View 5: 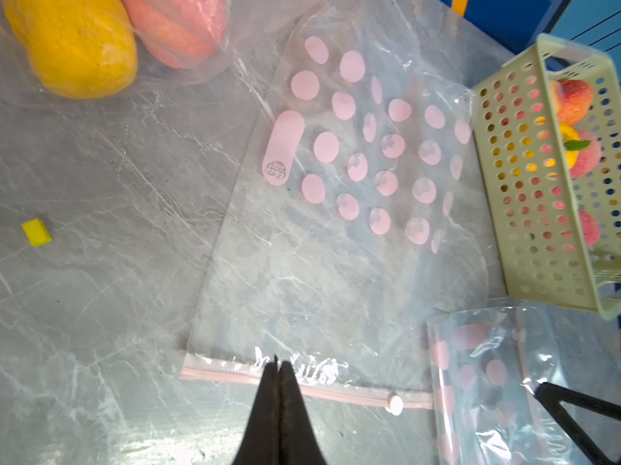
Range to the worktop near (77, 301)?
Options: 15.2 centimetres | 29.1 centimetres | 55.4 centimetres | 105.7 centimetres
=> 15.2 centimetres
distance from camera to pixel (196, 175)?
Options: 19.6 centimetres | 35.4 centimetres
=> 19.6 centimetres
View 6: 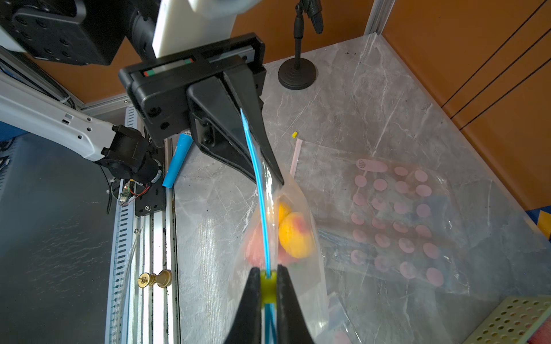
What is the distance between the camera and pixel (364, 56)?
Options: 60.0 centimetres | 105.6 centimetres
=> 60.0 centimetres
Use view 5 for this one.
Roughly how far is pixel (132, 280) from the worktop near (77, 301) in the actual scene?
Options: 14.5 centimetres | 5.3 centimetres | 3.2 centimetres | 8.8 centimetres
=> 3.2 centimetres
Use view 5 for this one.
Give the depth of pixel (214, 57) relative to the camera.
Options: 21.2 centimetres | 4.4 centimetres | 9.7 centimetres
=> 21.2 centimetres
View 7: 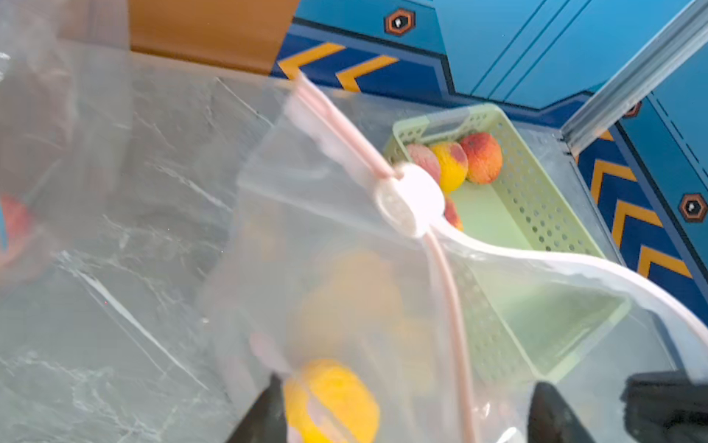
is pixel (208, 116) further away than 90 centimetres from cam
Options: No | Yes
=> No
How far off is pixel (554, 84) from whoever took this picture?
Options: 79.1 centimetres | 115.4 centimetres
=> 79.1 centimetres
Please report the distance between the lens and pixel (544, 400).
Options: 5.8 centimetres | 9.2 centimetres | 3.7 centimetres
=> 9.2 centimetres
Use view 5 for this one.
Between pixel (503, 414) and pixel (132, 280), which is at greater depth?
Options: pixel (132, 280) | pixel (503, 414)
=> pixel (503, 414)
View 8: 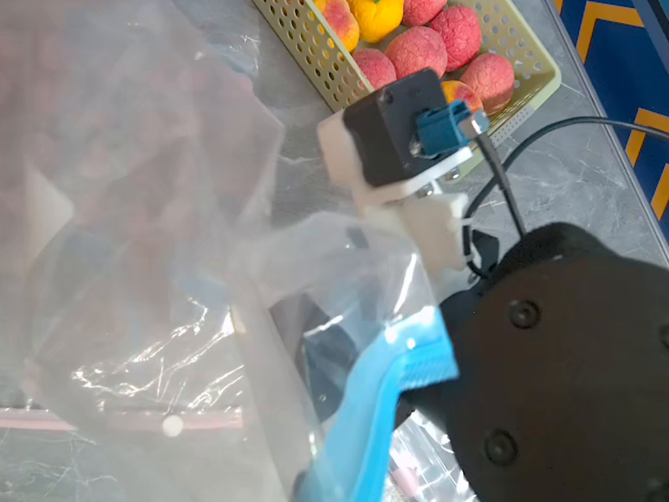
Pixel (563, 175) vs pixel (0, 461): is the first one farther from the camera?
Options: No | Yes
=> Yes
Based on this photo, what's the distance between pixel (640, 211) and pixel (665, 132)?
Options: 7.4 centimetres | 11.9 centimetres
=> 11.9 centimetres
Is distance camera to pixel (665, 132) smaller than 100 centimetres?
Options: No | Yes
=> Yes
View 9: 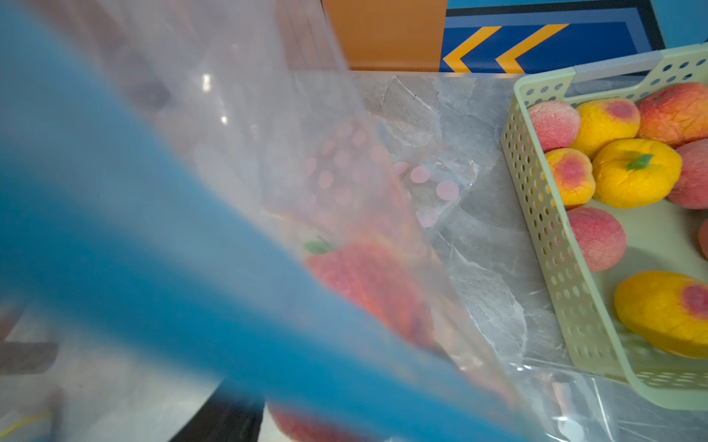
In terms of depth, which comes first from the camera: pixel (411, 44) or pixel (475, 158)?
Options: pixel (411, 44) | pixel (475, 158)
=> pixel (475, 158)
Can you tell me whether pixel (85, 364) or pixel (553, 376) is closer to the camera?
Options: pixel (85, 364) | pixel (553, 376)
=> pixel (553, 376)
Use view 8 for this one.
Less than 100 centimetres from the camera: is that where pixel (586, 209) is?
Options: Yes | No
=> Yes
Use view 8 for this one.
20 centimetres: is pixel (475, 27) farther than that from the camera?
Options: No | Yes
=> Yes
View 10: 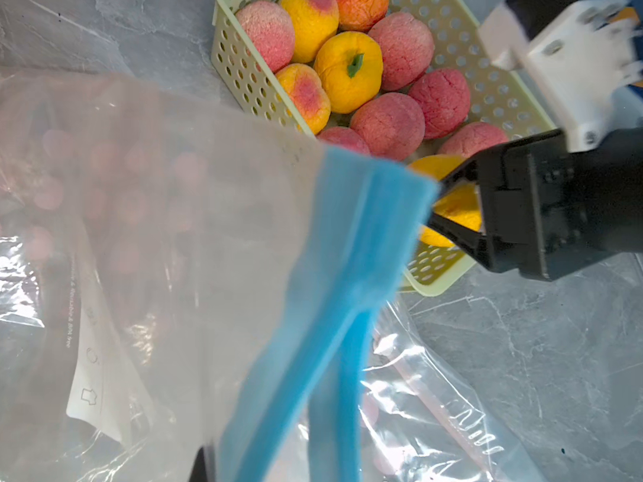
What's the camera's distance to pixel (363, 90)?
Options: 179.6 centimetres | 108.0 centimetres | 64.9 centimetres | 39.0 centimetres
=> 39.0 centimetres
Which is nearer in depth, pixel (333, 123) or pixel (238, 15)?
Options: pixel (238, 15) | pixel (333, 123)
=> pixel (238, 15)
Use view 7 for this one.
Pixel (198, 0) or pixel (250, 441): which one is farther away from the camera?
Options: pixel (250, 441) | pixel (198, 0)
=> pixel (198, 0)
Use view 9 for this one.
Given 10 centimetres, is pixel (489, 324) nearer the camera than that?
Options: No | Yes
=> No
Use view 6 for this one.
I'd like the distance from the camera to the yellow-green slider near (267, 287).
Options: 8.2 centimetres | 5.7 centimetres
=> 8.2 centimetres
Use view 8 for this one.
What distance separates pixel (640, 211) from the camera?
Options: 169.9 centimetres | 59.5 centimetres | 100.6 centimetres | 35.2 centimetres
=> 59.5 centimetres
